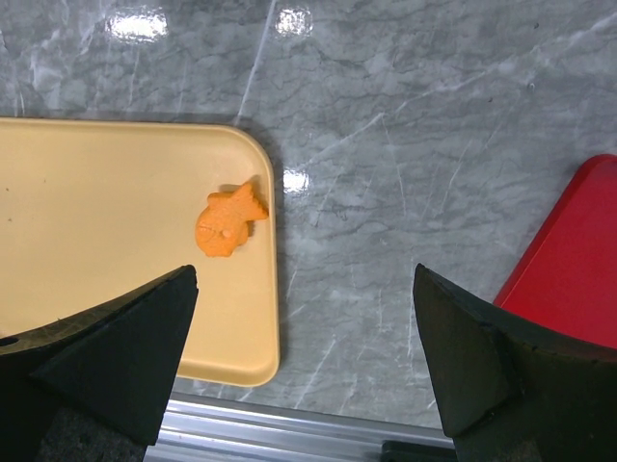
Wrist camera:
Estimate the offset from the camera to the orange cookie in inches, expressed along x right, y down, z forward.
[-2.5, 0.0, 10.3]
